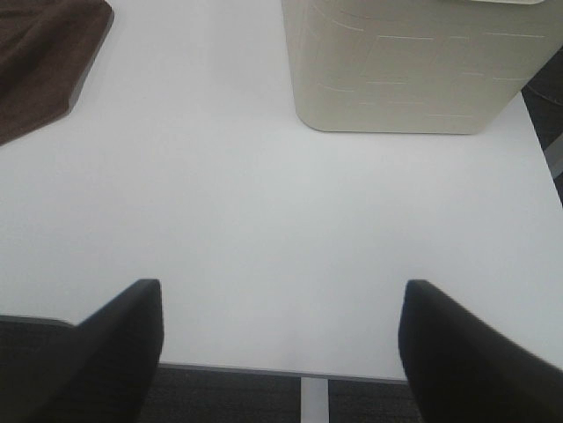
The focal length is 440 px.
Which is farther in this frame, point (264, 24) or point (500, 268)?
point (264, 24)

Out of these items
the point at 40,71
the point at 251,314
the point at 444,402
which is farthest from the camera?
the point at 40,71

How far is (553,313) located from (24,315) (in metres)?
0.380

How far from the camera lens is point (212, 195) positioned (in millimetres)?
375

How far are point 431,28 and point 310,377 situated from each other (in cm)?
25.2

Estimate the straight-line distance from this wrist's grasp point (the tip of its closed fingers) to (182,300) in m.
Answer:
0.210

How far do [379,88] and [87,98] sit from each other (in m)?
0.276

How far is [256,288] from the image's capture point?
32.5 centimetres

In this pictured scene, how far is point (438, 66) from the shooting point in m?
0.345

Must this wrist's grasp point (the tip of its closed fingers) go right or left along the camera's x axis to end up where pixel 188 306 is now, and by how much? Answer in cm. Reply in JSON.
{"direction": "left", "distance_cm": 6.6}

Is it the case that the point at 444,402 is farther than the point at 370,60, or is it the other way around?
the point at 370,60

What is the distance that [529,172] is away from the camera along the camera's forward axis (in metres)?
0.434

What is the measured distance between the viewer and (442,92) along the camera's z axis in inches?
14.78

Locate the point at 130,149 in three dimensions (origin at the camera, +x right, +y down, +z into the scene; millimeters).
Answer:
(-136, -42, 397)

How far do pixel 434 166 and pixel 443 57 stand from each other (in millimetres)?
120

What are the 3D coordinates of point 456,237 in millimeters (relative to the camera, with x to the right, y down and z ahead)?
(149, 35, 375)

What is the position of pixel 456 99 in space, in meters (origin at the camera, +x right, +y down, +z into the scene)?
(0.151, -0.084, 0.383)

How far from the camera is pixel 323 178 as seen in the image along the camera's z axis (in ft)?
1.315

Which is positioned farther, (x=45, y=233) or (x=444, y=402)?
(x=45, y=233)

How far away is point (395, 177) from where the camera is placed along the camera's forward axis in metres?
0.411

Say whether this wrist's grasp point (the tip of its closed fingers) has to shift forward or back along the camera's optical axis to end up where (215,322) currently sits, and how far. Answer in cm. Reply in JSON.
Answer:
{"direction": "forward", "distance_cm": 18.6}

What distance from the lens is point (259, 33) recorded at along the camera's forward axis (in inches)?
20.37

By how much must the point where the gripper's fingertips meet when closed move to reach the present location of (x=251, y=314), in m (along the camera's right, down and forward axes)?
(-0.022, 0.052, 0.192)

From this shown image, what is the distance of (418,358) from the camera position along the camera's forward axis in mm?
108

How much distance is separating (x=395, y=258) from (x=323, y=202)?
7.7 cm

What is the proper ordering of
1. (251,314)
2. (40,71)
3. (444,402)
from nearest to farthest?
1. (444,402)
2. (251,314)
3. (40,71)

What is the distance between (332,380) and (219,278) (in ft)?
0.348
